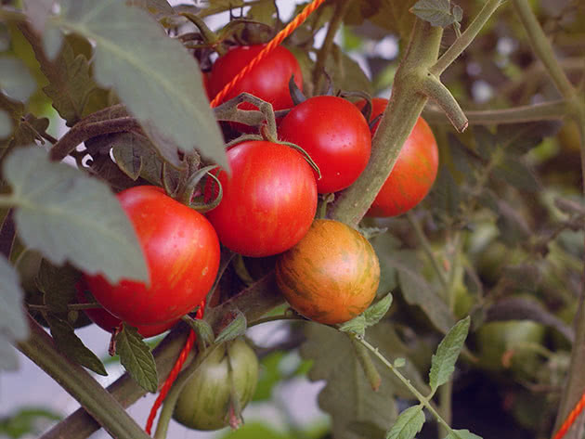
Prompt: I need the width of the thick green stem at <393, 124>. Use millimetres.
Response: 14 mm

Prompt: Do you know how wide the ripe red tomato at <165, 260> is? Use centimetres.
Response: 5 cm

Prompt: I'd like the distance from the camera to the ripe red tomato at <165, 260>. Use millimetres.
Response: 369 mm

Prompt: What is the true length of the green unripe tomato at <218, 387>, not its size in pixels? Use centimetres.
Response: 5 cm

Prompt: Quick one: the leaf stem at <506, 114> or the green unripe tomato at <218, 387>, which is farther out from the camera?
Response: The leaf stem

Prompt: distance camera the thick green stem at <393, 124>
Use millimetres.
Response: 440 mm

